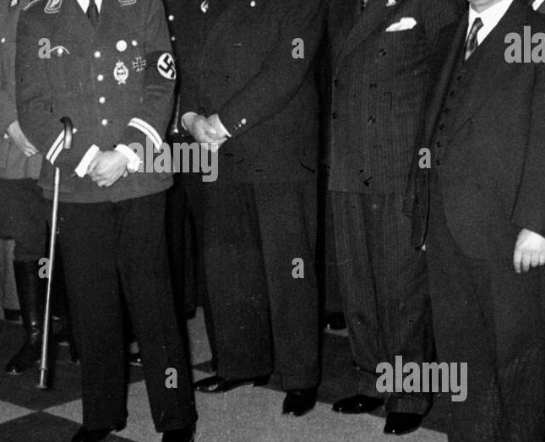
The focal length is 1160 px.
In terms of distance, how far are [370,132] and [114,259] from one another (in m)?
0.94

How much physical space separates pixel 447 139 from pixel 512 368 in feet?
2.06

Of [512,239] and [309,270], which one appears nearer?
[512,239]

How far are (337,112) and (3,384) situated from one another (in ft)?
5.15

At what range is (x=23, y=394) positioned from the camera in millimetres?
4107

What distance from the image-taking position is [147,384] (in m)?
3.52

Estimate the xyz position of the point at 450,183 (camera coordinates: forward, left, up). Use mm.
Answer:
(3145, -473, 100)

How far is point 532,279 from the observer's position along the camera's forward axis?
3.09 metres

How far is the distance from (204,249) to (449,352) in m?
1.18

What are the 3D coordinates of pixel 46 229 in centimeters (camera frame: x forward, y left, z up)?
(441, 87, -3)

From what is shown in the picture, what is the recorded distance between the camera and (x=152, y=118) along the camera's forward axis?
3428 millimetres

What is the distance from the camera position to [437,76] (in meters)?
3.30

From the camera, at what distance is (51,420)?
383cm

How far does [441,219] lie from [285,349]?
0.95 meters

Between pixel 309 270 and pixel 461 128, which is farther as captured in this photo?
pixel 309 270

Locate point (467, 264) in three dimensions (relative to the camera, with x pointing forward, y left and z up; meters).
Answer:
(3.19, -0.52, -0.12)

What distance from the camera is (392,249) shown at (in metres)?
3.82

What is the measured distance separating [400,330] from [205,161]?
2.87ft

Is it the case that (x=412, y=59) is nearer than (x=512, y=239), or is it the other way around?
(x=512, y=239)

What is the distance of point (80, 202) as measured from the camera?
3.43 meters

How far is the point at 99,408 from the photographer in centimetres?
355
